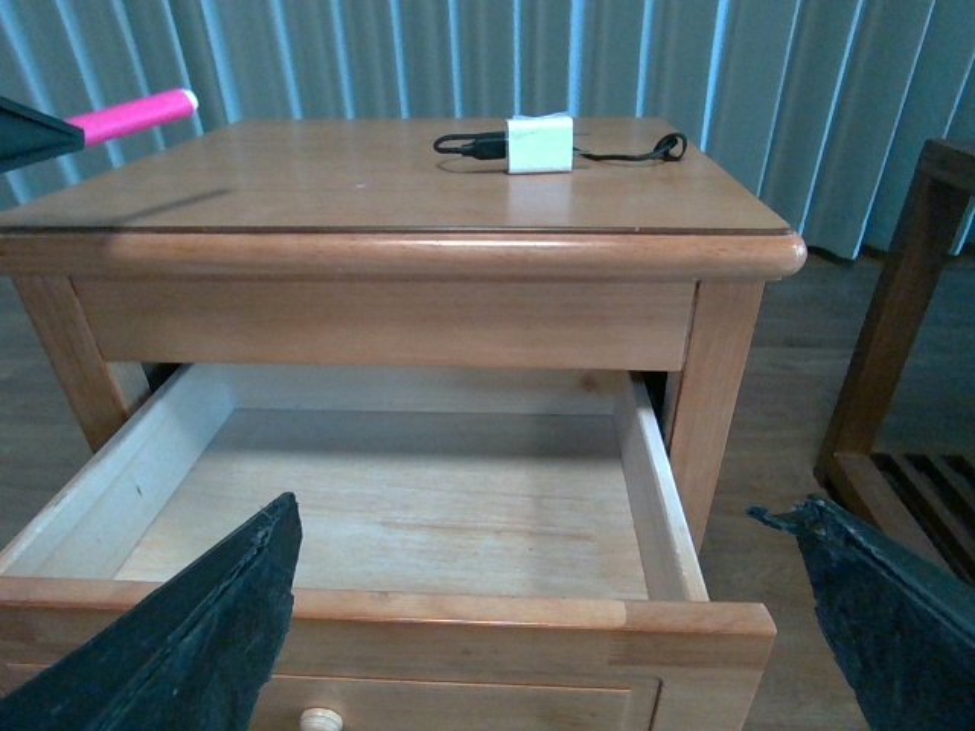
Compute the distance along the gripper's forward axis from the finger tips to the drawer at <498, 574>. 18.8 centimeters.
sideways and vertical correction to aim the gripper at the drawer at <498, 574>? 0.2 centimeters to the left, 22.8 centimeters down.
